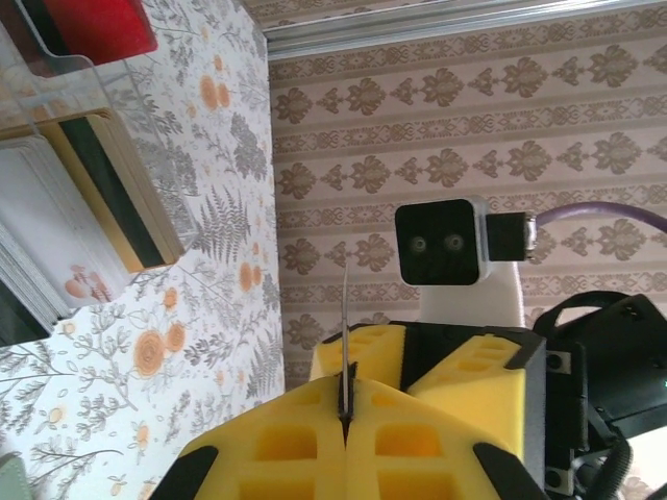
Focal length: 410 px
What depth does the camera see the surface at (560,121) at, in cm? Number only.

67

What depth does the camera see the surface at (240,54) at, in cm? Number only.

58

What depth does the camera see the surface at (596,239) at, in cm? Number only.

66

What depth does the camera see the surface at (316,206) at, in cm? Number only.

75

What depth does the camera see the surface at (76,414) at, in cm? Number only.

27

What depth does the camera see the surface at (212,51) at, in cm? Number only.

49

